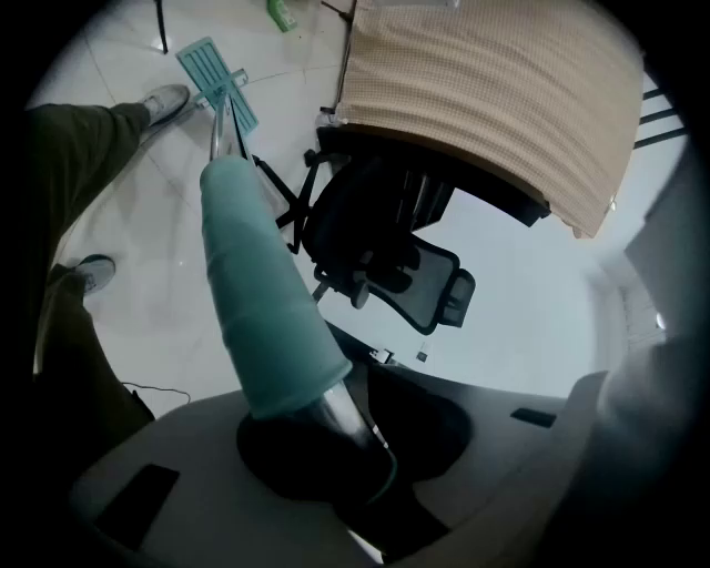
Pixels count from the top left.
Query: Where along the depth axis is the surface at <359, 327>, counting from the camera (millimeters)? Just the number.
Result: 1621
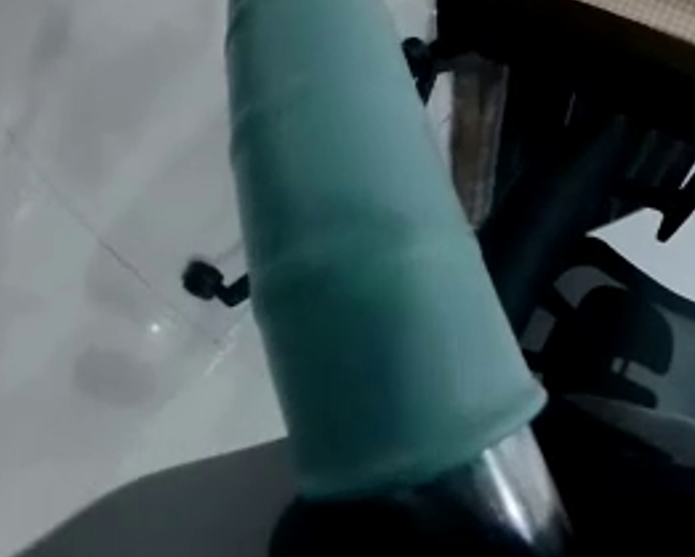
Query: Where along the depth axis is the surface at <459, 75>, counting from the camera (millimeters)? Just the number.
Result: 1019
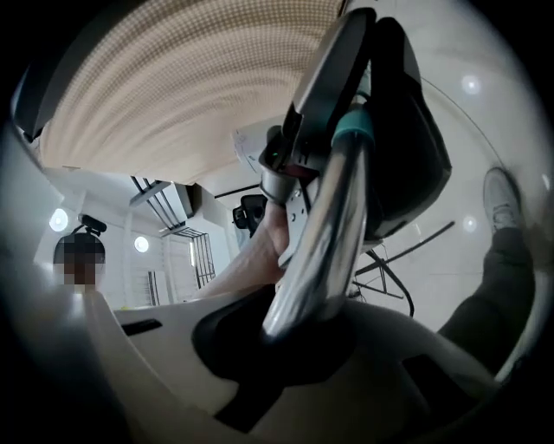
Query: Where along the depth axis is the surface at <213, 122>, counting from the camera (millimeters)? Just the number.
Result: 737
